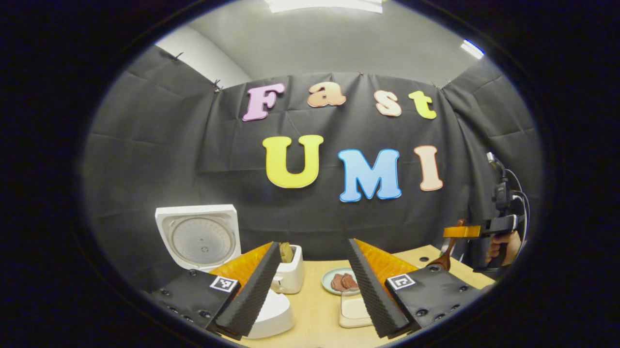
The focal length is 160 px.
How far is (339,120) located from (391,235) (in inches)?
32.98

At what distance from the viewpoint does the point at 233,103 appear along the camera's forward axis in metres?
0.94

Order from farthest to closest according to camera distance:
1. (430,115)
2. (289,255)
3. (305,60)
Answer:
1. (305,60)
2. (430,115)
3. (289,255)

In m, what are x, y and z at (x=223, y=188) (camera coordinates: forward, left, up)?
(0.877, 0.564, -0.097)

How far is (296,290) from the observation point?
459mm

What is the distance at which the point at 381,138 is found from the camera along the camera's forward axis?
813 mm

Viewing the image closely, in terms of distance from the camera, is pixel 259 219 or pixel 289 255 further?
pixel 259 219

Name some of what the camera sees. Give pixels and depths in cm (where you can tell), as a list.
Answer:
- rice cooker [271, 314]
- small white box [352, 311]
- white toaster [290, 275]: 45.3 cm

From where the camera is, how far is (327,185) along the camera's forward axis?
2.741 ft

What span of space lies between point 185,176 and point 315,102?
1011 millimetres

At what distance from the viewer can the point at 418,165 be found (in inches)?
29.05

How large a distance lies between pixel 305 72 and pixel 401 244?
281.4cm

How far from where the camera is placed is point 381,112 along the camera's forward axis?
2.656 feet

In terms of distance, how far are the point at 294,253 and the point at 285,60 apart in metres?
2.70

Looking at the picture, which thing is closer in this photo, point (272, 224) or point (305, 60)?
point (272, 224)

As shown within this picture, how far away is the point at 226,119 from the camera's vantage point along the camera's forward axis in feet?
3.06

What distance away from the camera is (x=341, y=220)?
0.81m

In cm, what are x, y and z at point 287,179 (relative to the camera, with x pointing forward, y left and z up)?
(86.1, 13.2, -2.6)
